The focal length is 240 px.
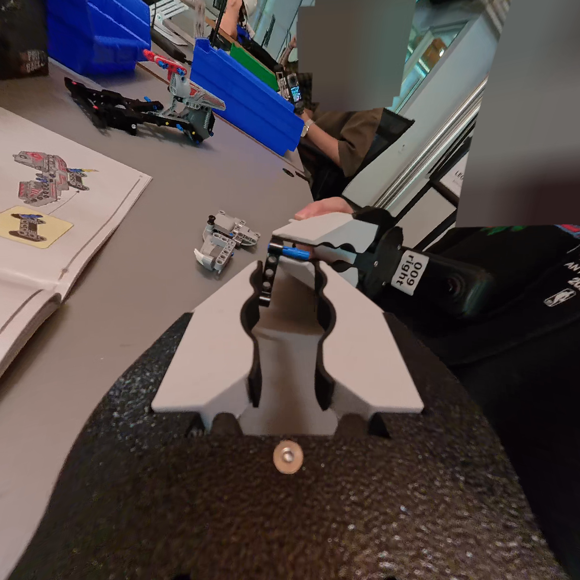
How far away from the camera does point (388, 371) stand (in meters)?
0.07

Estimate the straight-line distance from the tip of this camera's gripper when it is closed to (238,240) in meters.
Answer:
0.14

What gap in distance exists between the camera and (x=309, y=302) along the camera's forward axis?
0.29 m

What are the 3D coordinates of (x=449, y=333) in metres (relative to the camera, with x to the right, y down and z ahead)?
(0.149, 0.040, 0.227)

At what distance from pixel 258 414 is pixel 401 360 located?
128 millimetres

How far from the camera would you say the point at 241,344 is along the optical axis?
8.1cm

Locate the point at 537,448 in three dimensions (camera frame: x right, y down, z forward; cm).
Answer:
(15.1, 9.7, 14.8)

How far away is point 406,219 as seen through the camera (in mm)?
3434

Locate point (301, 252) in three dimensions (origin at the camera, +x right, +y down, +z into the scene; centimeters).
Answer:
(0.8, -2.4, 15.3)

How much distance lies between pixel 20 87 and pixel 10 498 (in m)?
0.38

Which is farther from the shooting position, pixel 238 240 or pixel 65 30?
pixel 65 30

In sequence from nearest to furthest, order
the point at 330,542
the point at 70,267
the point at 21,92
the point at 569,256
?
the point at 330,542 → the point at 70,267 → the point at 569,256 → the point at 21,92

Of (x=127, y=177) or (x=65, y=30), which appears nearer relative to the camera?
(x=127, y=177)

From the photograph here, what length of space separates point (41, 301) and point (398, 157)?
4405mm

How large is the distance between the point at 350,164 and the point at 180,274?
1033 millimetres

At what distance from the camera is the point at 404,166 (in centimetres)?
372.3

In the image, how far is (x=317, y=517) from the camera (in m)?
0.04

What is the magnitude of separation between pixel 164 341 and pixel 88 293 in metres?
0.12

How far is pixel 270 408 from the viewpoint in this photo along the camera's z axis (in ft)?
0.59

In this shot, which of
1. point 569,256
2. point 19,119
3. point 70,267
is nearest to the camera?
point 70,267

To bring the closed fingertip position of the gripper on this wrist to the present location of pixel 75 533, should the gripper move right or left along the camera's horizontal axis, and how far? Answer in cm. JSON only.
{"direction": "left", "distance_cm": 3.8}

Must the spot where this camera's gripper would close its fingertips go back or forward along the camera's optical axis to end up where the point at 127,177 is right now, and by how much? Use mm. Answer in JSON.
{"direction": "forward", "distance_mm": 105}

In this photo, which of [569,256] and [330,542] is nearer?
[330,542]

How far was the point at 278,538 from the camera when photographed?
0.04m

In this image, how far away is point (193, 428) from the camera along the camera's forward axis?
60 mm

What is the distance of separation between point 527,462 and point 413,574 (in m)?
0.18

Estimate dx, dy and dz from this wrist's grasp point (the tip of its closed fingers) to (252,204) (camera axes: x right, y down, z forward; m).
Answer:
(-0.058, -0.120, 0.232)
